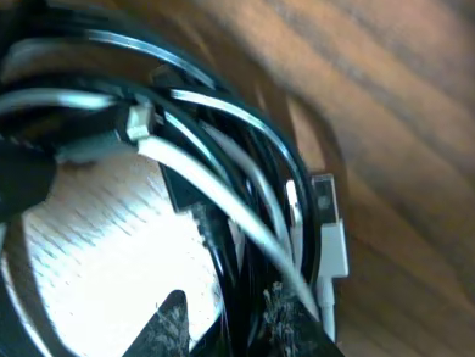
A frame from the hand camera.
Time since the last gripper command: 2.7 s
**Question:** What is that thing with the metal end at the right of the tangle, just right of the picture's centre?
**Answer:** A white cable's USB plug

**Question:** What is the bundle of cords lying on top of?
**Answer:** A brown wood-grain surface and something white

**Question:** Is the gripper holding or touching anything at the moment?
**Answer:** Its dark fingertips are at the tangle of black and white cables, but it's unclear whether they have a grip on any.

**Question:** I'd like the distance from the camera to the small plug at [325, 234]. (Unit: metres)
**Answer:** 0.105

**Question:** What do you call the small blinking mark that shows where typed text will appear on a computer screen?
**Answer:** The cursor

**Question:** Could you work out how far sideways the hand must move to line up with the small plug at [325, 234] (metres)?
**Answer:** 0.028 right

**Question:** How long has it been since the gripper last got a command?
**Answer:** 2.7 s

